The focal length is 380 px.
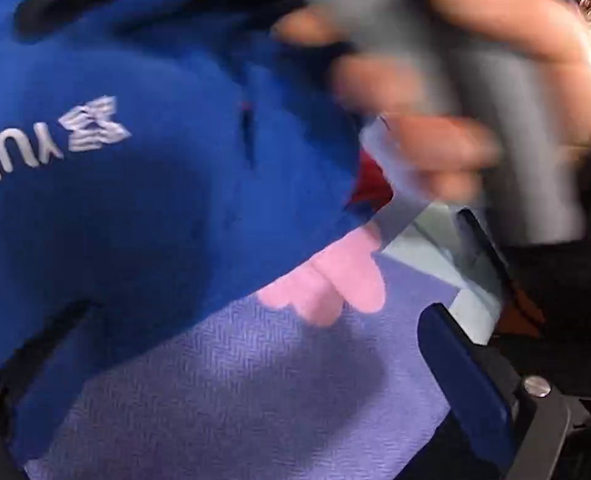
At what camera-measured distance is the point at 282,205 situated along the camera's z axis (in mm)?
147

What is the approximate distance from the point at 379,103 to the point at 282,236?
0.210 feet

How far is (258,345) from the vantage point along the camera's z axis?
135 mm

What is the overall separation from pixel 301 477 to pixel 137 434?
2.31 inches

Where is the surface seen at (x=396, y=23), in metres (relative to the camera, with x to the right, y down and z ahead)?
(0.031, -0.061, 0.095)

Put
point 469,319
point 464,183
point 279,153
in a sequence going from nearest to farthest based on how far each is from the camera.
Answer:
point 464,183, point 279,153, point 469,319

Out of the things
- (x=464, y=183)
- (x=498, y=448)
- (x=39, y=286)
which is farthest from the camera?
(x=464, y=183)

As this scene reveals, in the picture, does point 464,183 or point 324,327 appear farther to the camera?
point 324,327

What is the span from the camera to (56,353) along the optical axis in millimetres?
77

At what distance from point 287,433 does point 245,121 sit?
117 millimetres

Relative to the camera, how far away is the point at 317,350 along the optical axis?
14.6 cm

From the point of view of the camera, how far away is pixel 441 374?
0.104 m

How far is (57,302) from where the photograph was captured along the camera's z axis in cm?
9.7

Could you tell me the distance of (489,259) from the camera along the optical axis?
237 millimetres

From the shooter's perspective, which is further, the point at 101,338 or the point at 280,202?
the point at 280,202

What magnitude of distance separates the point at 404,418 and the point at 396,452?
1.6cm

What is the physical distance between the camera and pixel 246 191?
13.7 centimetres

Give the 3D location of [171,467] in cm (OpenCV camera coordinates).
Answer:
(-3.7, 7.3, 10.1)

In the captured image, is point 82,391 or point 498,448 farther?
point 82,391

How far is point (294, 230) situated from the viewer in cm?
15.1

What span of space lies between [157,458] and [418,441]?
108mm

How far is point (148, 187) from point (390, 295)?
0.119m

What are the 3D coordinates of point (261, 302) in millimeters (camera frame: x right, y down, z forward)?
(-13, 24, 144)
